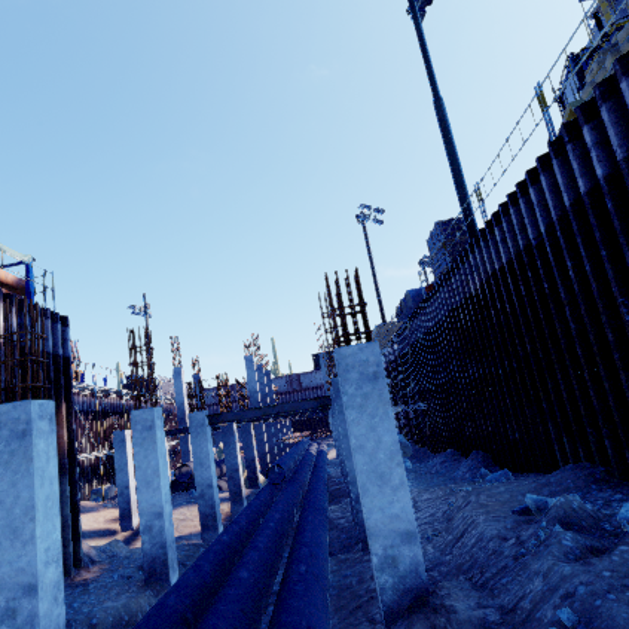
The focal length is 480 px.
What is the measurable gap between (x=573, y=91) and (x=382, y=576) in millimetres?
13697

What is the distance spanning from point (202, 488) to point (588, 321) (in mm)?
12452

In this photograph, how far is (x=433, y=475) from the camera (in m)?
17.4

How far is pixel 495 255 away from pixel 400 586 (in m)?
8.41

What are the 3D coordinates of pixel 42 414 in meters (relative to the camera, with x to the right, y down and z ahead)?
(-4.05, 1.49, 6.72)

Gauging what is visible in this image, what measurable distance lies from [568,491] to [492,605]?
3892mm

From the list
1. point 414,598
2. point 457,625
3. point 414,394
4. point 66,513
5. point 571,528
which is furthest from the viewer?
point 414,394

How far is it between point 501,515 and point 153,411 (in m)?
7.80

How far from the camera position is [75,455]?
41.4 feet

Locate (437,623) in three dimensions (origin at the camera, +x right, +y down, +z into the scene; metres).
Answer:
(1.33, 3.40, 5.34)

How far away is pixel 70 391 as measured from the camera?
13.0 meters

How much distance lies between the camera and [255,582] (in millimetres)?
6390

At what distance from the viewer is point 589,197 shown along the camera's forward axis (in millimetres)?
8018

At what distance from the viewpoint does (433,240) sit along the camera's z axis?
2030 centimetres

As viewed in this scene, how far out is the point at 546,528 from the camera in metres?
6.59

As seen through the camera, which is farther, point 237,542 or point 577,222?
point 237,542

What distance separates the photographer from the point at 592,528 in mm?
6577

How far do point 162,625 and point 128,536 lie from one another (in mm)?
16979

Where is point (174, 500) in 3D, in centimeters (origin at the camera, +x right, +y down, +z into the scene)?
(-713, 939, 2338)

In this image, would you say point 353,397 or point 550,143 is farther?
point 550,143

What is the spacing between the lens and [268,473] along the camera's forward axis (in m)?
16.7

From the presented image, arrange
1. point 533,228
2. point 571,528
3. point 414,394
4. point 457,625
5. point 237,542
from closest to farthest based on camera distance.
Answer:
point 457,625, point 571,528, point 237,542, point 533,228, point 414,394

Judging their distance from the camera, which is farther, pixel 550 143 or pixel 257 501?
pixel 257 501
